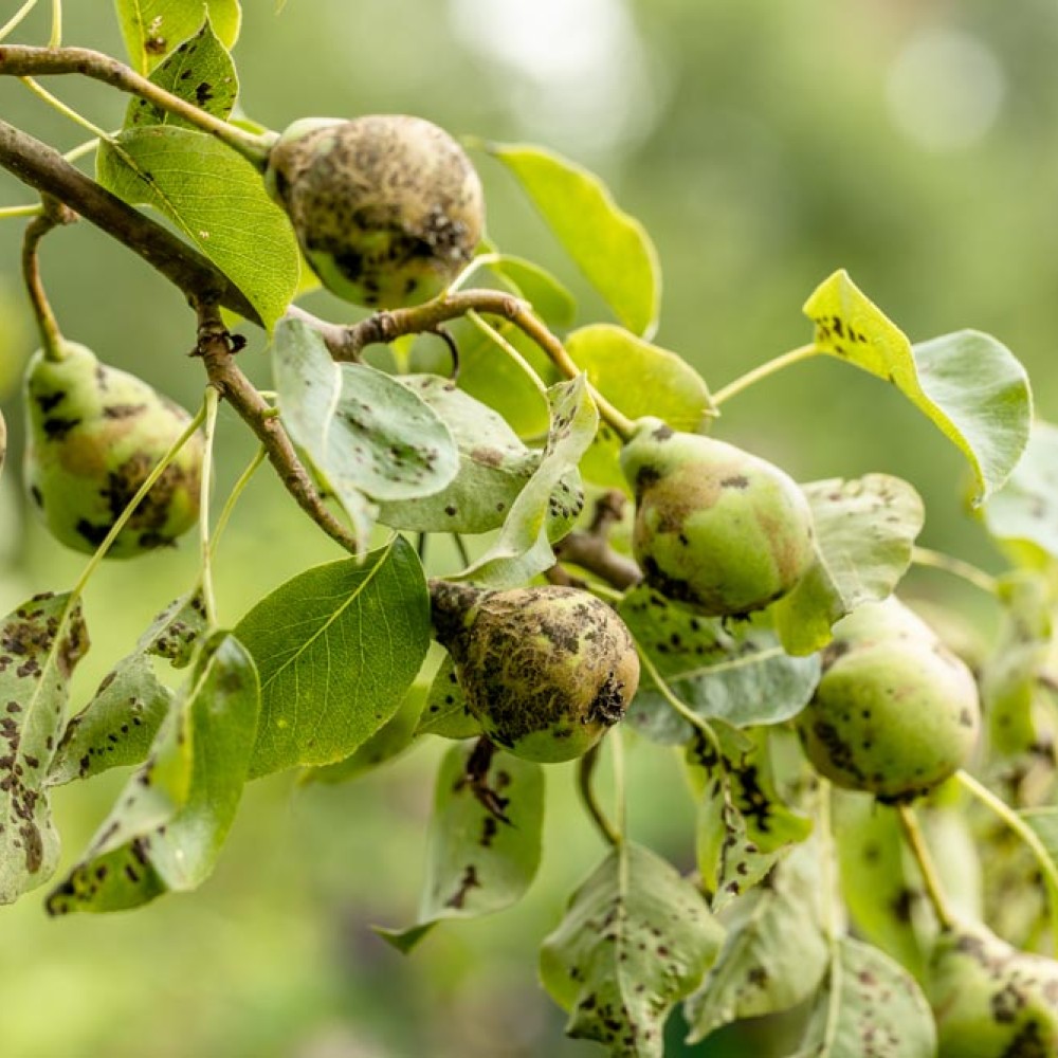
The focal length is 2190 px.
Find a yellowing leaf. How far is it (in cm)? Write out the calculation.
Position in the image: (933, 377)
Edges: (815, 290), (1026, 442)
Size in pixels = √((1026 - 815)² + (442 - 290)²) = 260 px
Actual size ≈ 5.9 cm
Depth = focal length · actual size / size in pixels = 2190 · 5.9 / 260 = 49.7 cm
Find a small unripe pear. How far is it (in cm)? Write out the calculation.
Position in the image: (379, 205)
Edges: (277, 142), (468, 260)
Size in pixels = √((468 - 277)² + (260 - 142)²) = 225 px
Actual size ≈ 4.2 cm
Depth = focal length · actual size / size in pixels = 2190 · 4.2 / 225 = 40.9 cm
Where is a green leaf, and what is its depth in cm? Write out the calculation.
Position in the image: (176, 792)
Edges: (108, 909), (252, 661)
Size in pixels = √((252 - 108)² + (909 - 661)²) = 287 px
Actual size ≈ 5.1 cm
Depth = focal length · actual size / size in pixels = 2190 · 5.1 / 287 = 38.9 cm
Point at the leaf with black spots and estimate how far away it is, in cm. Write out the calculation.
Position in the image: (479, 839)
Edges: (405, 951), (515, 756)
Size in pixels = √((515 - 405)² + (951 - 756)²) = 224 px
Actual size ≈ 5.6 cm
Depth = focal length · actual size / size in pixels = 2190 · 5.6 / 224 = 54.8 cm
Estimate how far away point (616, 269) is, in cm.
61.0
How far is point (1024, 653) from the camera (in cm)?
63.5
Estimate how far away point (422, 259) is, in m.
0.409
